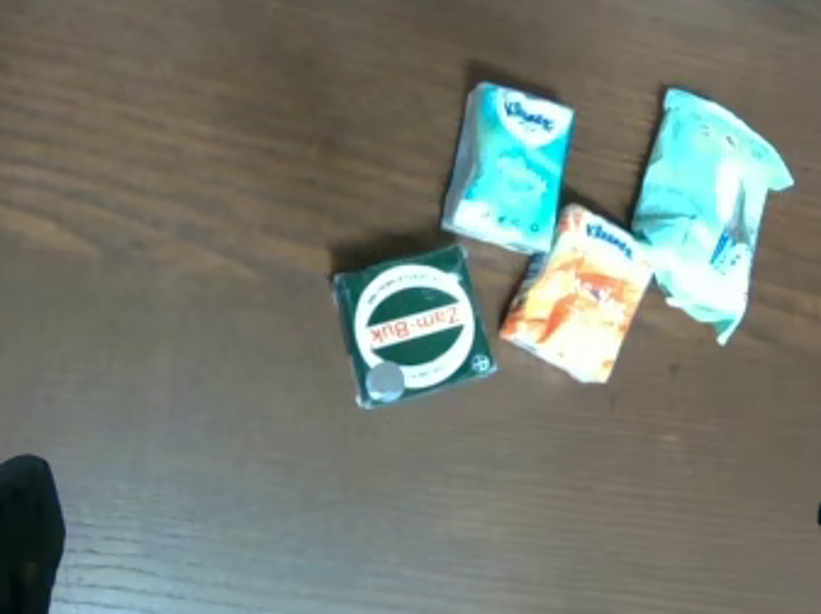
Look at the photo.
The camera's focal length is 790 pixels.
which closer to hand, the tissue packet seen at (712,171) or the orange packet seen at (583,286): The orange packet
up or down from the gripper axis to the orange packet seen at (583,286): Down
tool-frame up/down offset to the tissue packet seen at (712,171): Down by 8.0 cm
